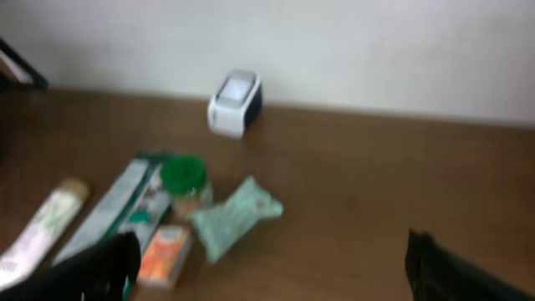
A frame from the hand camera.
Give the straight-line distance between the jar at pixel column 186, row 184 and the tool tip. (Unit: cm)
30.6
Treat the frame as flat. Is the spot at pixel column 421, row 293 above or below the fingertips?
below
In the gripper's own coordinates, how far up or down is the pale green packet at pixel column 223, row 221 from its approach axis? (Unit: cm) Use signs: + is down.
17.7
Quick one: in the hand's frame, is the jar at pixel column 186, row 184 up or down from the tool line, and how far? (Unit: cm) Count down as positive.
13.1
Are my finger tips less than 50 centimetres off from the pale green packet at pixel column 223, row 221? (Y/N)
Y
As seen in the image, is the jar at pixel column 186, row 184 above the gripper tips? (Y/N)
Y
